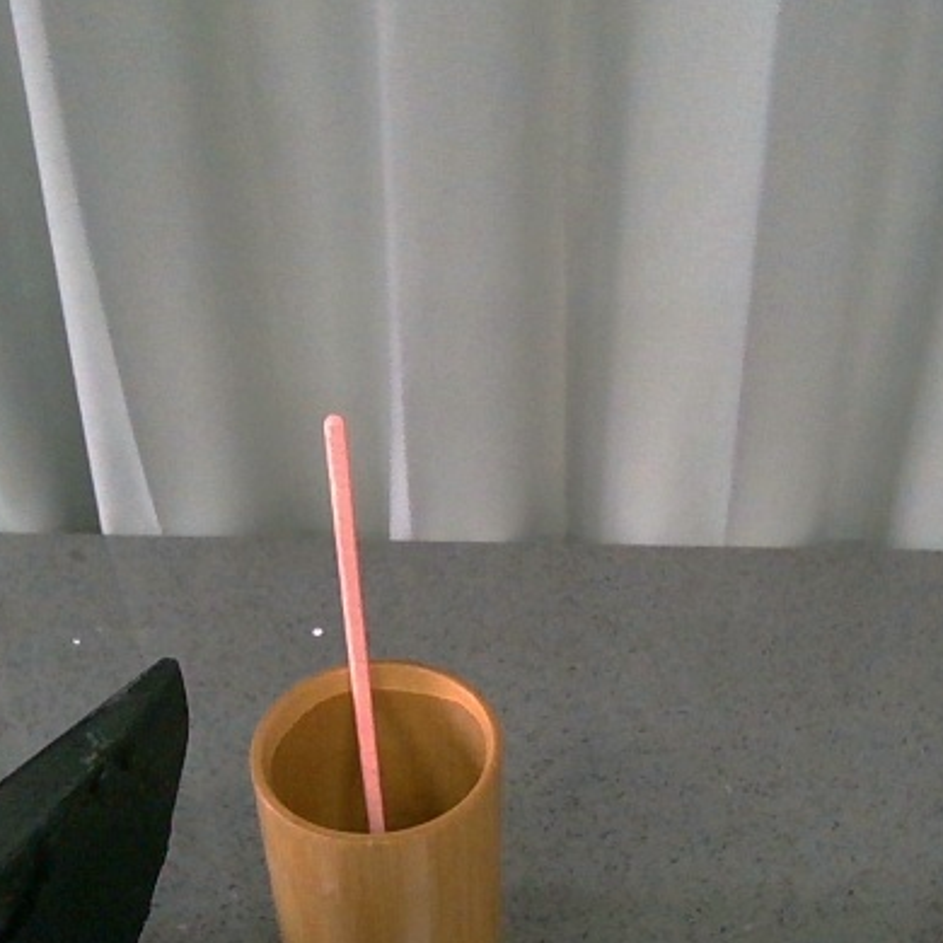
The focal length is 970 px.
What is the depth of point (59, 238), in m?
0.539
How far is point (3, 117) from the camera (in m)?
0.556
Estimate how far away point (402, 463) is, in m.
0.623
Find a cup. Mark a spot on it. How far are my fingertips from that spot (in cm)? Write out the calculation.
Where the fingertips would meet: at (562, 688), depth ≈ 10.0 cm
Cup: at (385, 917), depth ≈ 29.5 cm
Ahead = object depth − fingertip depth = 29.5 − 10.0 = 19.5 cm
Right of the fingertips ≈ -3.9 cm
Down from the fingertips ≈ 11.5 cm
Distance = √(ahead² + right² + down²) = √(19.5² + (-3.9)² + 11.5²) = 23.0 cm
